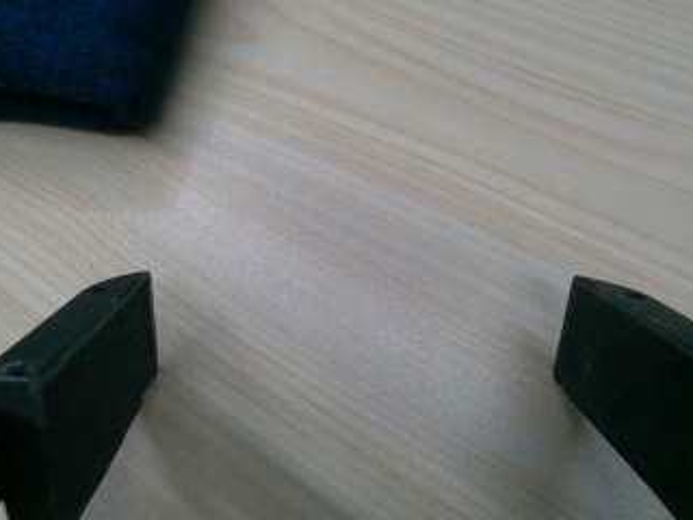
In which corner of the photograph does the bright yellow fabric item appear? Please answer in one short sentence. The fabric item in the upper left corner is dark blue, not bright yellow.
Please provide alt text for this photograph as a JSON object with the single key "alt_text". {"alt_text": "Two black gripper fingers above a light wood-grain surface, with part of a dark blue fabric item in the upper left corner."}
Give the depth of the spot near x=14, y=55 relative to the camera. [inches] 4.5
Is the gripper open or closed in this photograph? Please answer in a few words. The gripper is open.
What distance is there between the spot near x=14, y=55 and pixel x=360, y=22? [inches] 4.1
